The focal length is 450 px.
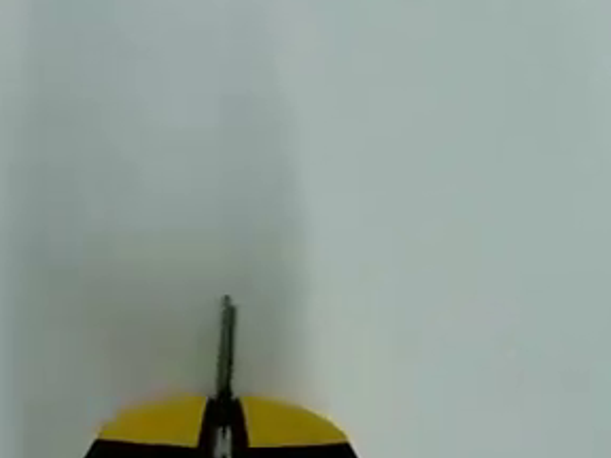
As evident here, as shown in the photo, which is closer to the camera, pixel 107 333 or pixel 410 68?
pixel 107 333

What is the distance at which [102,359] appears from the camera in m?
0.114

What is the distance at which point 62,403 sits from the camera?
0.108 m

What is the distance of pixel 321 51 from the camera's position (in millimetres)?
148

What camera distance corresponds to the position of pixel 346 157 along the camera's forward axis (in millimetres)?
144

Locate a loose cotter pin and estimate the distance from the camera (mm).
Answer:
(228,342), 124 mm

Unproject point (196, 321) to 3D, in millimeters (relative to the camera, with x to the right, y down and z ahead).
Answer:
(-30, 26, 123)

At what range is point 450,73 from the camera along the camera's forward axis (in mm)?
164

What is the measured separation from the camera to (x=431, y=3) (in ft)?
0.551

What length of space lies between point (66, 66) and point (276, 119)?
0.231ft

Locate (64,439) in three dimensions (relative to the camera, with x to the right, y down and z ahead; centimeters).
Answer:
(-6.6, 6.3, 10.6)

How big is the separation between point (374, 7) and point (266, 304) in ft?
0.385

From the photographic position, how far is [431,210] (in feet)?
0.494

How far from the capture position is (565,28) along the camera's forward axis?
0.646 feet

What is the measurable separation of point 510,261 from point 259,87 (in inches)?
4.35

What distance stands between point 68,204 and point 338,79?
0.097 m

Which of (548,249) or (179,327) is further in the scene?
(548,249)

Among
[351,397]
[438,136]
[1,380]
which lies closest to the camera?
[1,380]
